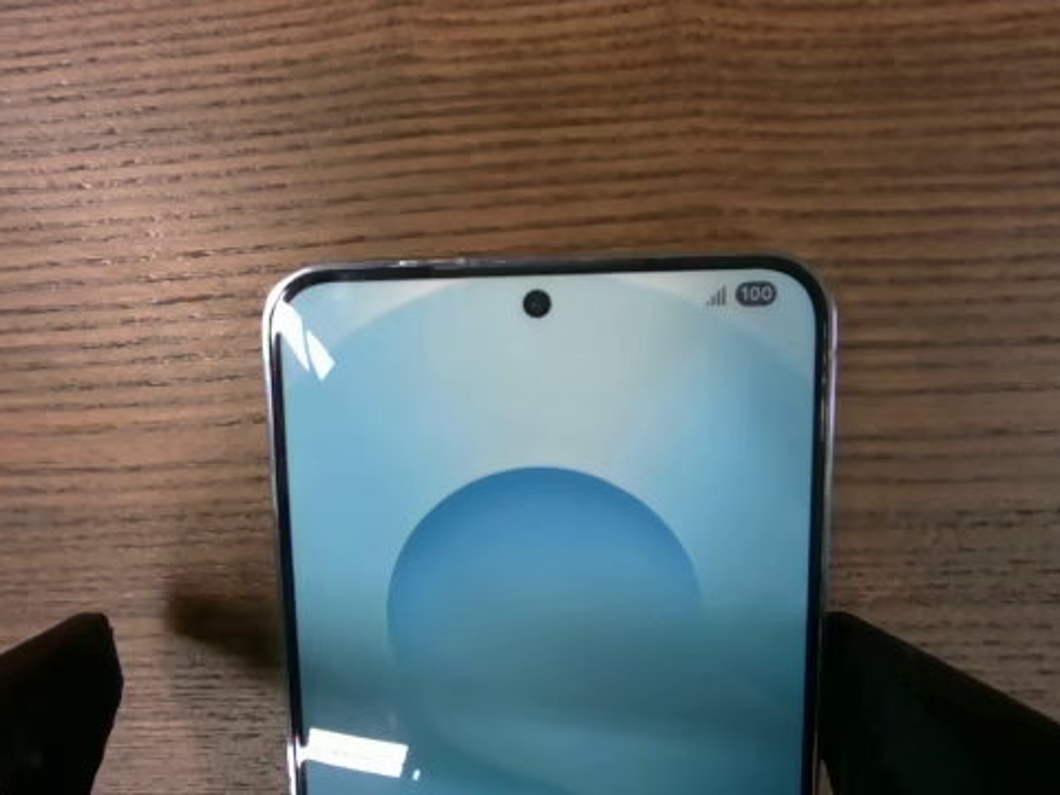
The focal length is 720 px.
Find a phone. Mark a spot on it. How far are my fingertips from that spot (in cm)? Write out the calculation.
Where the fingertips would meet: pixel (465, 652), depth ≈ 9.5 cm
Phone: pixel (550, 418), depth ≈ 9.3 cm
Ahead = object depth - fingertip depth = 9.3 - 9.5 = -0.2 cm
Right of the fingertips ≈ 1.1 cm
Down from the fingertips ≈ -3.1 cm
Total distance = √(ahead² + right² + down²) = √((-0.2)² + 1.1² + (-3.1)²) = 3.3 cm
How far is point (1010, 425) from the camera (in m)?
0.093
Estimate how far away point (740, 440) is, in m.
0.091
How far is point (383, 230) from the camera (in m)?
0.098
